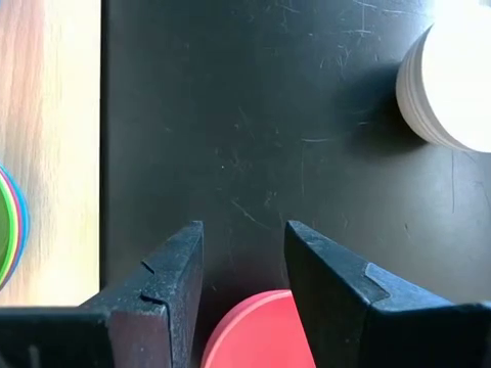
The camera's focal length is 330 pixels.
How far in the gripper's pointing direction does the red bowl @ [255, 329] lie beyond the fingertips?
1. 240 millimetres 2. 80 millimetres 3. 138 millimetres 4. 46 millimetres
3.
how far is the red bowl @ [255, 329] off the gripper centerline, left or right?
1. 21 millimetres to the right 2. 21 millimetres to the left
1.
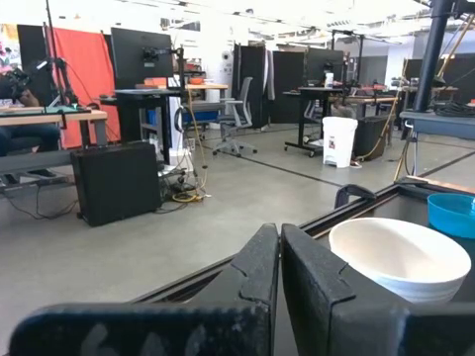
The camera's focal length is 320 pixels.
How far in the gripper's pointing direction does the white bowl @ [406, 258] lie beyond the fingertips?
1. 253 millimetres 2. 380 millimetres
1.
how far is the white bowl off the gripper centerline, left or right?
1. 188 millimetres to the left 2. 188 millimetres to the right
2.
